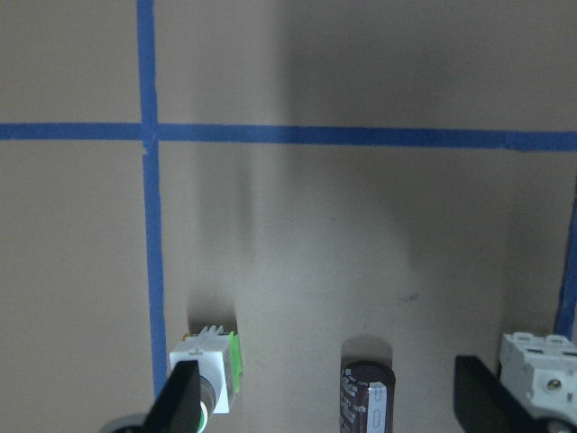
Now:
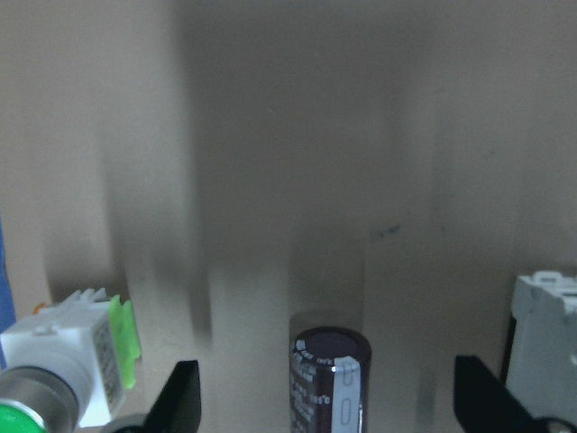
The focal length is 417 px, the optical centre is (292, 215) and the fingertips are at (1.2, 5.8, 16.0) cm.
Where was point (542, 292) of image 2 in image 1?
[514, 347]
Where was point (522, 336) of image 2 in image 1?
[504, 377]
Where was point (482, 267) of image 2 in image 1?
[477, 326]
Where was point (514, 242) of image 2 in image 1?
[499, 310]
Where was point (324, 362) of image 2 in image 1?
[363, 384]
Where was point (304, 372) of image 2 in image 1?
[349, 390]
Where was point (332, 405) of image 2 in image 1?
[367, 413]
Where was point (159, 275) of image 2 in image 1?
[257, 319]
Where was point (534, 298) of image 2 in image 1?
[510, 350]
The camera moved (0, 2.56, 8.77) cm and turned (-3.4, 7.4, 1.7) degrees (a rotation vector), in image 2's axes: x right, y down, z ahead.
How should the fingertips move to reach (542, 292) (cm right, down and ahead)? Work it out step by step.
Same point in image 1: (514, 347)
Lens distortion: small
Without the rotation = (514, 347) rotated by (3.4, -7.4, -1.7) degrees = (449, 308)
Parallax in x = 449 - 542 = -93 px
Pixels from centre = 449 - 292 = 157 px
Depth = (focal length * move right - pixels from centre * move ahead) / parallax = (417 * 0 - 157 * 8.77) / (-93) = (0 - 1376.89) / (-93) = -1376.89 / (-93) = 14.8 cm
Right of the camera = (x - centre x) * depth / focal length = (542 - 292) * 14.8 / 417 = 8.9 cm
Down from the camera = (y - centre y) * depth / focal length = (292 - 215) * 14.8 / 417 = 2.7 cm
From the fingertips = (right, down, depth) - fingertips = (8.9, 2.7, 14.8) - (1.2, 5.8, 16.0) = (7.7, -3.1, -1.2) cm
Between the fingers? no
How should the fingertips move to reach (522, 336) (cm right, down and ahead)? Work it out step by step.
Same point in image 1: (504, 377)
Lens distortion: small
Without the rotation = (504, 377) rotated by (3.4, -7.4, -1.7) degrees = (441, 336)
Parallax in x = 441 - 522 = -81 px
Pixels from centre = 441 - 292 = 149 px
Depth = (focal length * move right - pixels from centre * move ahead) / parallax = (417 * 0 - 149 * 8.77) / (-81) = (0 - 1306.73) / (-81) = -1306.73 / (-81) = 16.1 cm
Right of the camera = (x - centre x) * depth / focal length = (522 - 292) * 16.1 / 417 = 8.9 cm
Down from the camera = (y - centre y) * depth / focal length = (336 - 215) * 16.1 / 417 = 4.7 cm
From the fingertips = (right, down, depth) - fingertips = (8.9, 4.7, 16.1) - (1.2, 5.8, 16.0) = (7.7, -1.1, 0.1) cm
Between the fingers? no
